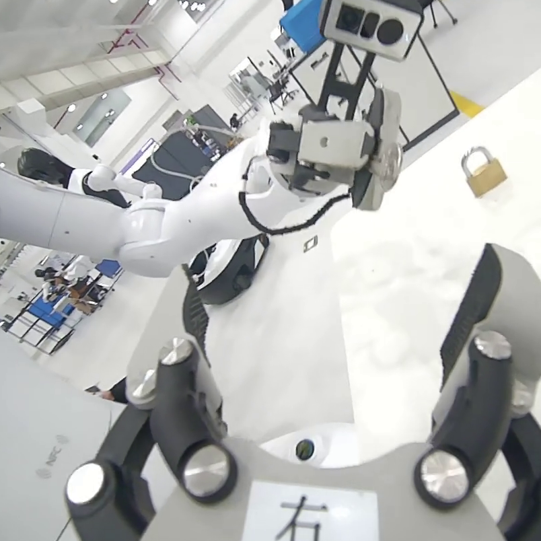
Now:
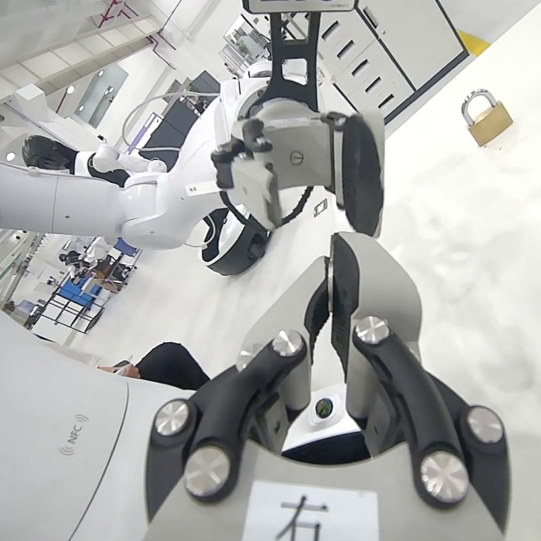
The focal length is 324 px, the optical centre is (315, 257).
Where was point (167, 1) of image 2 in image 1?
[178, 36]
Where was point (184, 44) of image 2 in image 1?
[189, 78]
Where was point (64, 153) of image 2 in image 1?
[60, 168]
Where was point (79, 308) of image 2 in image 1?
[47, 327]
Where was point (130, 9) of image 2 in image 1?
[141, 40]
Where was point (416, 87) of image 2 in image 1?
[410, 139]
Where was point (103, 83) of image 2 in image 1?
[105, 106]
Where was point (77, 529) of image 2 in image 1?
out of view
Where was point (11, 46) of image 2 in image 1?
[19, 59]
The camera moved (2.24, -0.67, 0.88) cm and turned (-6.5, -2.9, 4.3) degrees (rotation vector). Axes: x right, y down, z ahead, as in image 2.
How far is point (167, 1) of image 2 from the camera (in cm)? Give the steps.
Match in image 1: (178, 36)
Lens distortion: too large to triangulate
Depth: about 511.3 cm
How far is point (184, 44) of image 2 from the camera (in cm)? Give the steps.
Match in image 1: (189, 78)
Lens distortion: too large to triangulate
Depth: about 543.2 cm
